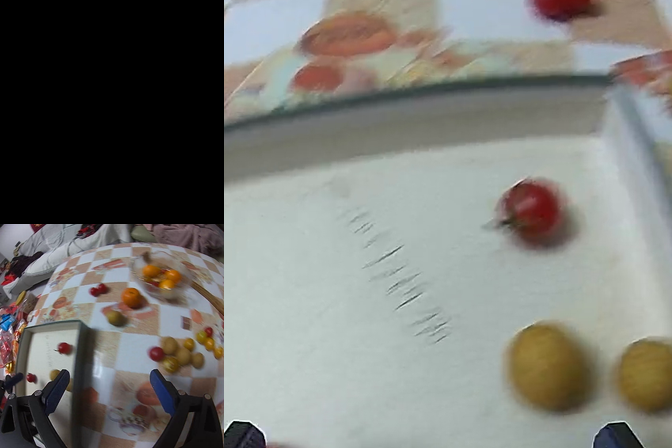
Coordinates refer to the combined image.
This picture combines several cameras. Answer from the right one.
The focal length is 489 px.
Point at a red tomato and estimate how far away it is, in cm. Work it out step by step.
Position in the image: (530, 208)
Edges: (511, 188), (556, 229)
Apparent span = √((556 - 511)² + (229 - 188)²) = 61 px
Physical span ≈ 2.2 cm
Depth = focal length × physical span / apparent span = 489 × 2.2 / 61 = 17.6 cm
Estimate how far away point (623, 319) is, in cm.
16.7
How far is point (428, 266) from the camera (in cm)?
17.6
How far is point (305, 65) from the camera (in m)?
0.221
